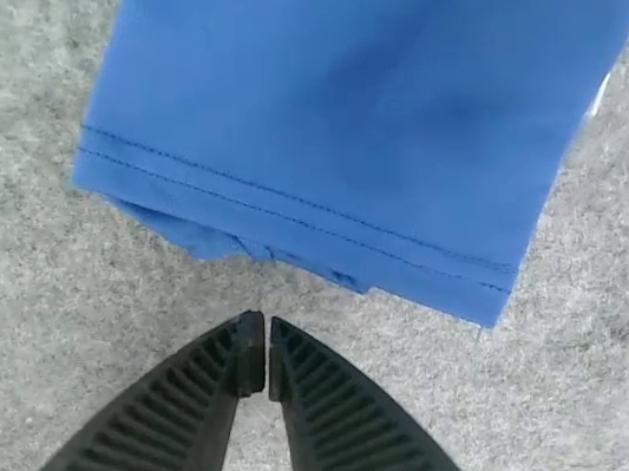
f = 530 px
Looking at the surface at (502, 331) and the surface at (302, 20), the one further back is the surface at (502, 331).
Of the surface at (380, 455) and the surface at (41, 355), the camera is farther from the surface at (41, 355).
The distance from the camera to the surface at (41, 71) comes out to 20.6 cm.
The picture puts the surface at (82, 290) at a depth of 23.1 cm.
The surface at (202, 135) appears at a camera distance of 16.3 cm.
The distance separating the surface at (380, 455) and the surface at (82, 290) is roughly 18.1 cm.
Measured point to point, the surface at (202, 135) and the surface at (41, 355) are 14.3 cm apart.
